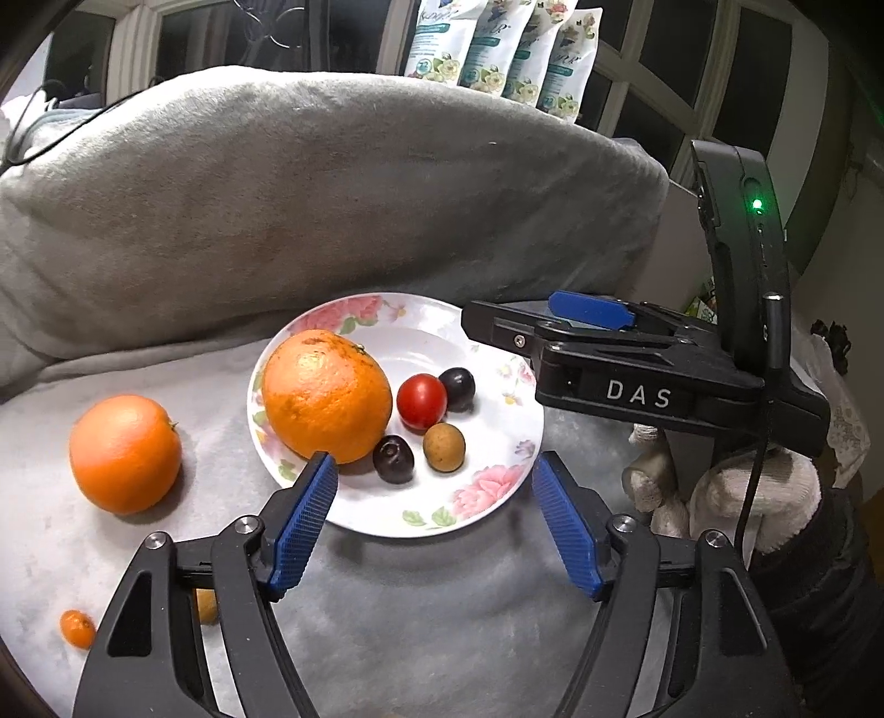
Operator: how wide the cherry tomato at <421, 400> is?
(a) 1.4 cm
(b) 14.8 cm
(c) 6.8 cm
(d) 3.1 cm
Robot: d
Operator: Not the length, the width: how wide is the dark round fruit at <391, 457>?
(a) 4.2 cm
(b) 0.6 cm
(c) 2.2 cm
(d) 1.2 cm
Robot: c
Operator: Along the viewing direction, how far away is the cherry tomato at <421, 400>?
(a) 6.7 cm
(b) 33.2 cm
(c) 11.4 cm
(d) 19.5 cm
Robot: d
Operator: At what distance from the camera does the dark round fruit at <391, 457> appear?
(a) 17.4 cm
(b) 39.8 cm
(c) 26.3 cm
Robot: a
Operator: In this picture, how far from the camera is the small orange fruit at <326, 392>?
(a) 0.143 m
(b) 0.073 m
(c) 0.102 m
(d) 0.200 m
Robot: a
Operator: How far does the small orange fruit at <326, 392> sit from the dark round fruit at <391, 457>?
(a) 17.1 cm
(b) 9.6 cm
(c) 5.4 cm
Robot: c
